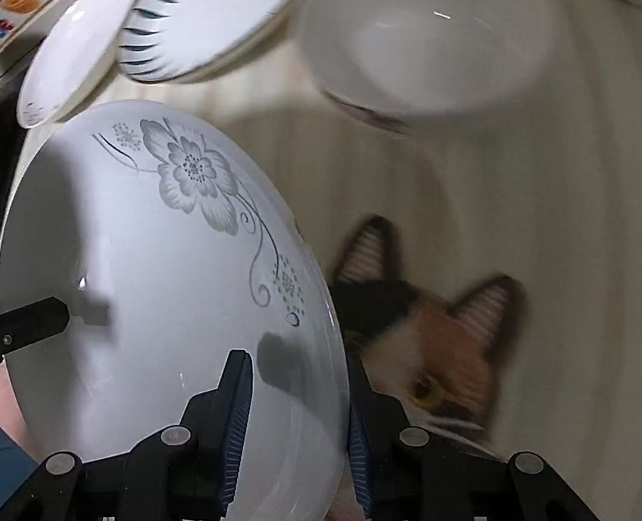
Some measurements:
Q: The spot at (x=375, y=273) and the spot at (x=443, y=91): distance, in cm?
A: 10.2 cm
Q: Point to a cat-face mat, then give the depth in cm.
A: (x=427, y=334), 16.5 cm
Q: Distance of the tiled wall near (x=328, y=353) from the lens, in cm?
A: not visible
